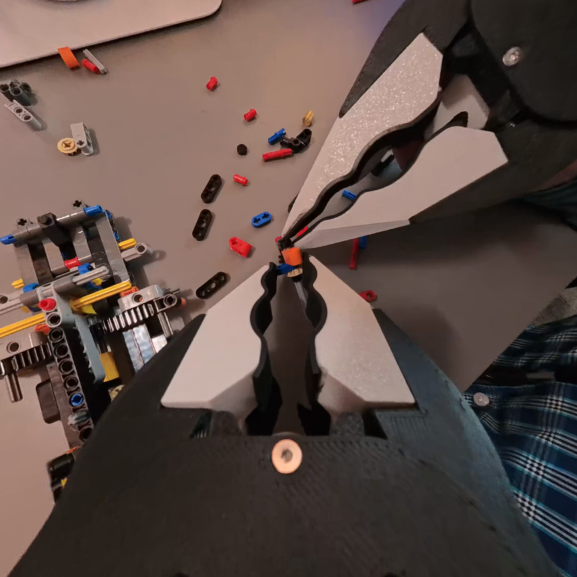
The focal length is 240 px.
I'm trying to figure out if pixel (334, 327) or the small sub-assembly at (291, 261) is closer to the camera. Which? It's pixel (334, 327).
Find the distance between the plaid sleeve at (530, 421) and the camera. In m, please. Looks like 0.15m.
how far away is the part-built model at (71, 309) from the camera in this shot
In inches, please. Looks like 5in.
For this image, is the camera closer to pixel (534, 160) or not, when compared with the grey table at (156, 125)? Yes.
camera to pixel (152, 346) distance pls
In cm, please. Close to 14cm.
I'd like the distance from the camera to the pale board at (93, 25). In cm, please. I'd say 20cm.
